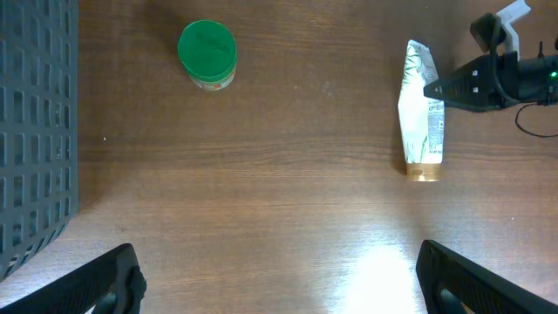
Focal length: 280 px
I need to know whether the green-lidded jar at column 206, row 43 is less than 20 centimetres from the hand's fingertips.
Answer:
nope
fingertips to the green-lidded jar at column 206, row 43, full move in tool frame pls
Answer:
8.4 centimetres left, then 4.8 centimetres up, then 27.6 centimetres forward
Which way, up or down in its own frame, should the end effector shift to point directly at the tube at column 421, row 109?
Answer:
down
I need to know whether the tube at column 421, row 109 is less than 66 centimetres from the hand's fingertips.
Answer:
yep
